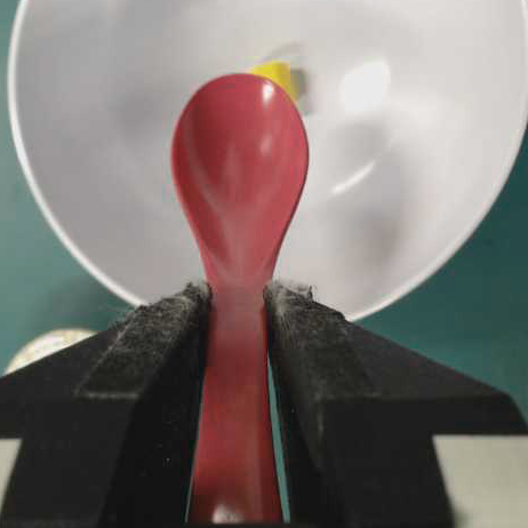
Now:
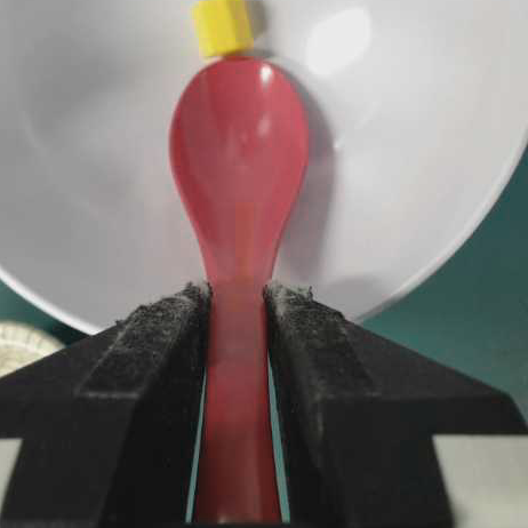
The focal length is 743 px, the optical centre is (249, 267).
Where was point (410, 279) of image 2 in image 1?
[422, 271]
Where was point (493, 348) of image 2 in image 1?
[498, 367]
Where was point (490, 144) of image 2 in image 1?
[489, 168]
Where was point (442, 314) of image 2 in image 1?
[455, 335]
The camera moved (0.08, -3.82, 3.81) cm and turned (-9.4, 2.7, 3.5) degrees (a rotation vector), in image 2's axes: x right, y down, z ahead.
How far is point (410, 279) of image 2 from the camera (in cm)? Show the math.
Same point in image 1: (422, 271)
Lens distortion: small
Without the rotation = (422, 271) rotated by (9.4, -2.7, -3.5) degrees = (384, 139)
Disparity in y = 139 - 279 = -140 px
Pixels from centre = 139 - 267 = -128 px
Depth = (focal length * move down - pixels from centre * move ahead) / disparity = (743 * (-3.82) - (-128) * 3.81) / (-140) = (-2838.26 - (-487.68)) / (-140) = -2350.58 / (-140) = 16.8 cm
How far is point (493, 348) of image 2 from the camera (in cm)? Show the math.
Same point in image 1: (498, 367)
Lens distortion: small
Without the rotation = (498, 367) rotated by (9.4, -2.7, -3.5) degrees = (460, 230)
Disparity in y = 230 - 348 = -118 px
Pixels from centre = 230 - 267 = -37 px
Depth = (focal length * move down - pixels from centre * move ahead) / disparity = (743 * (-3.82) - (-37) * 3.81) / (-118) = (-2838.26 - (-140.97)) / (-118) = -2697.29 / (-118) = 22.9 cm
